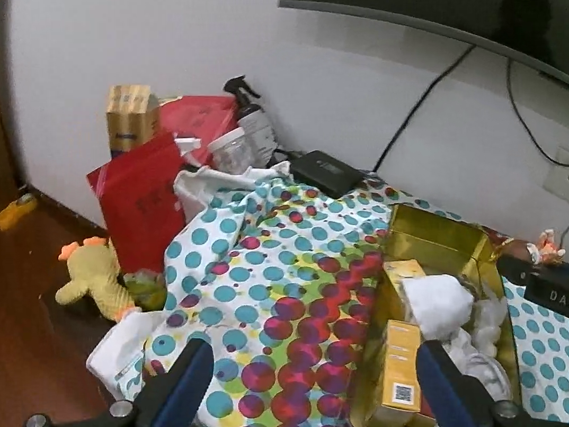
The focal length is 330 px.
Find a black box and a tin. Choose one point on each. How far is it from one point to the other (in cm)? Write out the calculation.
Black box: pixel (325, 173), depth ≈ 54.7 cm
Tin: pixel (436, 237), depth ≈ 45.9 cm
Gap across the image ≈ 19.7 cm
Depth gap = 54.7 - 45.9 = 8.8 cm
Straight-line distance = sqrt(gap across the image^2 + depth gap^2) = sqrt(19.7^2 + 8.8^2) = 21.6 cm
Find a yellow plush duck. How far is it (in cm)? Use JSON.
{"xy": [91, 284], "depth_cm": 43.1}
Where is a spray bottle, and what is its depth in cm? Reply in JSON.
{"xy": [250, 120], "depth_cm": 55.3}
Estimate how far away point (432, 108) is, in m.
0.49
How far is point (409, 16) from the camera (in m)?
0.34
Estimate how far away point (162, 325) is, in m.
0.30
